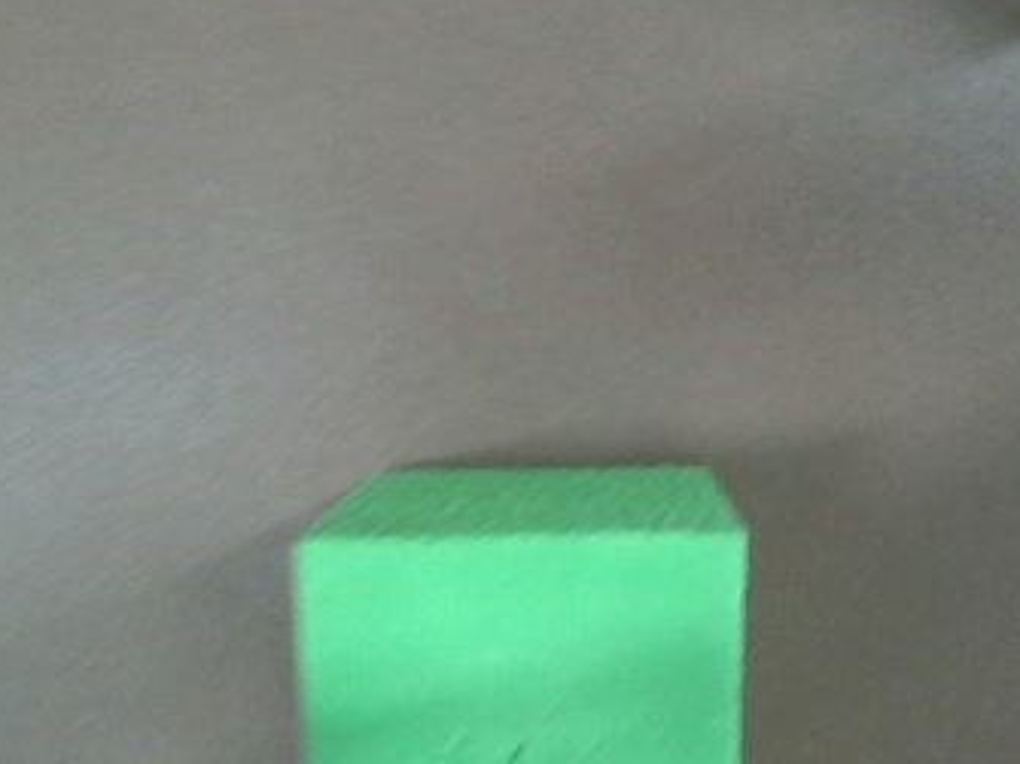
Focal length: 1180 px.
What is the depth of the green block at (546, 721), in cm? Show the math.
True span ≈ 5.9 cm
Edge pixels: (302, 721), (741, 721)
Span in pixels = 741 − 302 = 439 px
Distance from the camera = focal length × true span / span in pixels = 1180 × 5.9 / 439 = 15.9 cm
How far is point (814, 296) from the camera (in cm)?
21.3
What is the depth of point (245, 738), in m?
0.223
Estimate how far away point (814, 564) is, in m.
0.218
